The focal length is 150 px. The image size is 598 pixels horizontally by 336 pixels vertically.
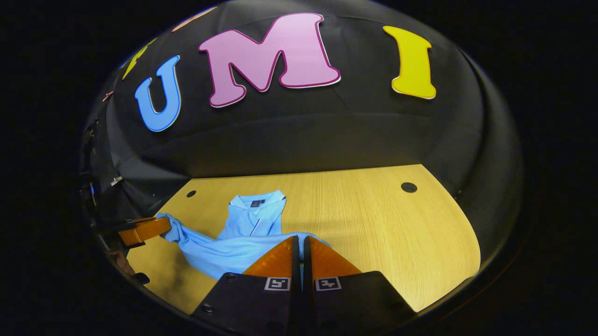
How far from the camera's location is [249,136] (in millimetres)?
430

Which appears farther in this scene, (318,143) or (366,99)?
(318,143)

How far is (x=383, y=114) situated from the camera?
0.348m

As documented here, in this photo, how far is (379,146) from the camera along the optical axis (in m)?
0.424

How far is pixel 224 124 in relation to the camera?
401 mm

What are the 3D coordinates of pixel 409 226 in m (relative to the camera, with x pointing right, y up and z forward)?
(0.238, -0.133, 0.237)

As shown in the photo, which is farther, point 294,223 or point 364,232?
point 294,223

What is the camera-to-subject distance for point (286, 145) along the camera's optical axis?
0.451 metres

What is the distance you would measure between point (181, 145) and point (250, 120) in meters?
0.330

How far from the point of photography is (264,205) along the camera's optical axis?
41.7 centimetres

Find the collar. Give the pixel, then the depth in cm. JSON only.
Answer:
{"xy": [257, 203], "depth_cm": 43.8}

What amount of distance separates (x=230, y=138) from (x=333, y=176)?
366 millimetres

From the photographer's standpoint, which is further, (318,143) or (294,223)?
(318,143)

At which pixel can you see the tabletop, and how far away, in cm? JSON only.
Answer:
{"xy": [397, 228], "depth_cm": 24.6}

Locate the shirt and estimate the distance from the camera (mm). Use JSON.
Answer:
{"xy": [219, 252], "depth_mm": 167}

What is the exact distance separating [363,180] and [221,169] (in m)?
0.523

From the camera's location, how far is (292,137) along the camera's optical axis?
0.430 m

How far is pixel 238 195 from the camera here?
47.3 cm

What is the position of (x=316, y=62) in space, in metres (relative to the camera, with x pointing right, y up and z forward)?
(0.043, 0.304, 0.271)

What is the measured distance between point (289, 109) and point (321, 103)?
0.279ft
